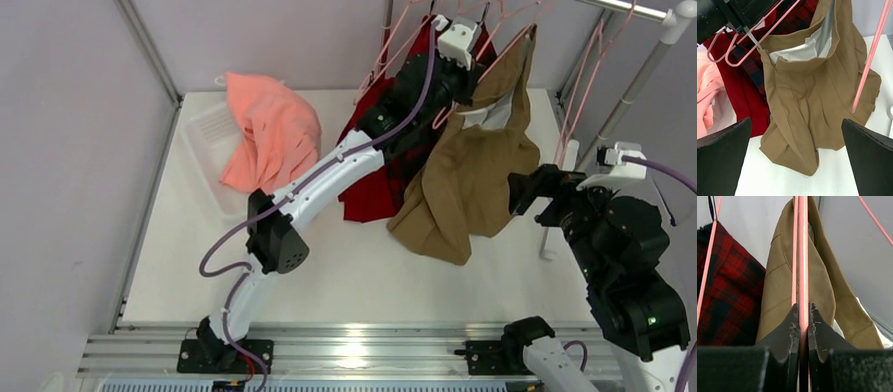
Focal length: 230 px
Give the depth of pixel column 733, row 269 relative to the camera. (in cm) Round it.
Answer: 35 centimetres
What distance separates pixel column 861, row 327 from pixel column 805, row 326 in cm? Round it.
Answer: 22 centimetres
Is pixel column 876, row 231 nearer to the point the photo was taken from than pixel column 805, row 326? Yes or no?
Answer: no
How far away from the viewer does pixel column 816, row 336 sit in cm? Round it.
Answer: 9 centimetres
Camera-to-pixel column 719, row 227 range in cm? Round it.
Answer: 32 centimetres
